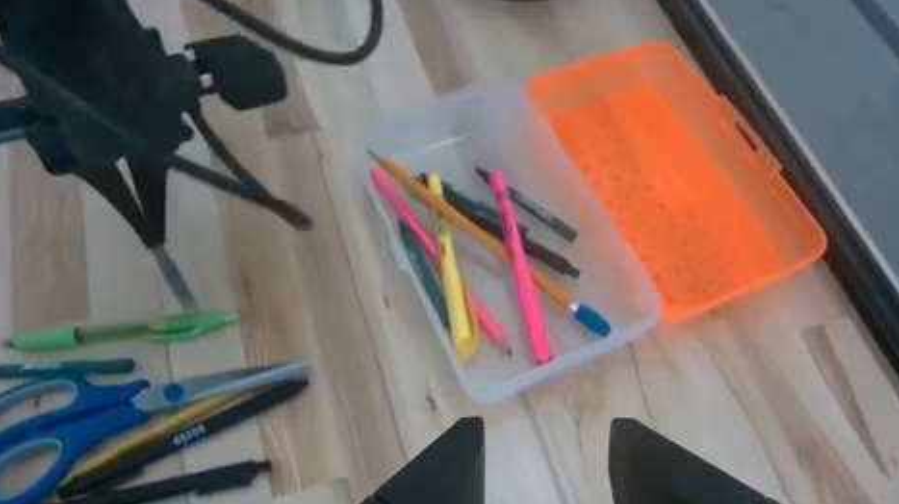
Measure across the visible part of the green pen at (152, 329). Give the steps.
Physical size ≈ 13.8 cm
Opposite edges: (5, 346), (238, 320)
Apparent size = √((238 - 5)² + (346 - 320)²) = 234 px
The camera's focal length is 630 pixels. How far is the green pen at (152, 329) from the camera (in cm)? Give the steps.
Depth = focal length × physical size / apparent size = 630 × 13.8 / 234 = 37.2 cm
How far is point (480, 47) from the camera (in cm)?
51.9
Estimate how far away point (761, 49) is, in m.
1.83
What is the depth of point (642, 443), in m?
0.09
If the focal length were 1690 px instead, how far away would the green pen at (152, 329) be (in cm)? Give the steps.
Depth = focal length × physical size / apparent size = 1690 × 13.8 / 234 = 99.7 cm
